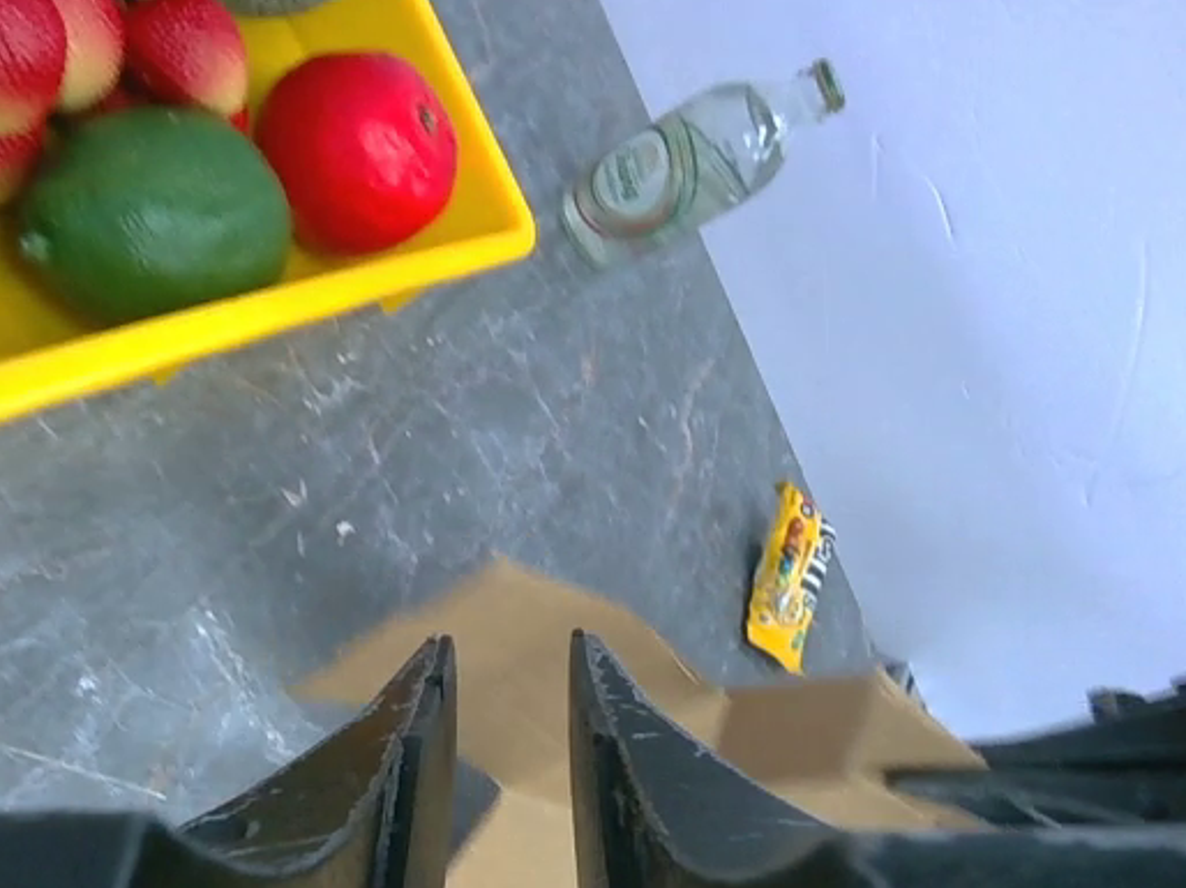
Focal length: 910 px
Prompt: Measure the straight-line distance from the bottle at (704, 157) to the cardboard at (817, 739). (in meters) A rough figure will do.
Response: About 0.36 meters.

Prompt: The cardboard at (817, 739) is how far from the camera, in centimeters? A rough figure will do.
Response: About 25 centimeters.

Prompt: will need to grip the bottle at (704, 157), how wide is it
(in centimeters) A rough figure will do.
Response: About 6 centimeters.

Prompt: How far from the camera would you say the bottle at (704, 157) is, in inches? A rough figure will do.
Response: About 20 inches.

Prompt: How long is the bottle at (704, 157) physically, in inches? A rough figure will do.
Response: About 7 inches.

